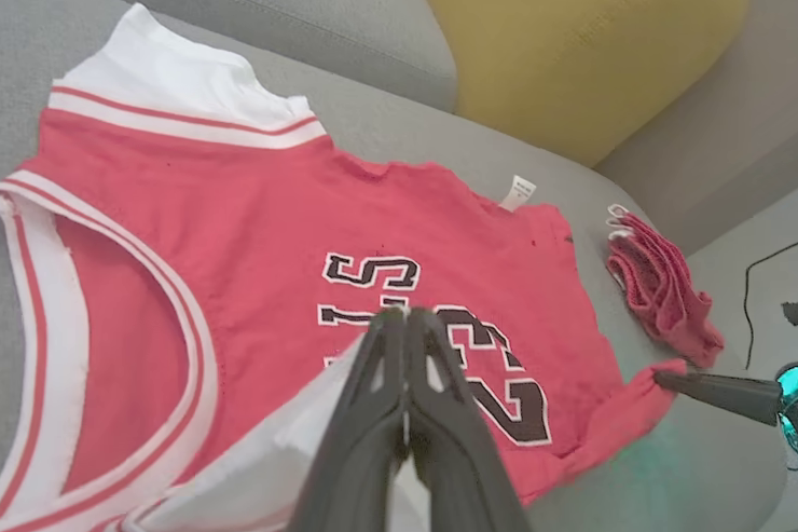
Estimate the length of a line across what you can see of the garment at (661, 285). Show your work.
Real size ≈ 6.9 cm
Edges: (628, 307), (689, 268)
Size in the image = sqrt((689 - 628)^2 + (307 - 268)^2) = 72 px
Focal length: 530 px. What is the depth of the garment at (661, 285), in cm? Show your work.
Depth = focal length * real size / size in the image = 530 * 6.9 / 72 = 50.8 cm
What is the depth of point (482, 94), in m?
0.82
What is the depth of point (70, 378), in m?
0.20
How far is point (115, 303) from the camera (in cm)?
22.5
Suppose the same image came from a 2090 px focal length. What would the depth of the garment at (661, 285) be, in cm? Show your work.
Depth = focal length * real size / size in the image = 2090 * 6.9 / 72 = 200.3 cm
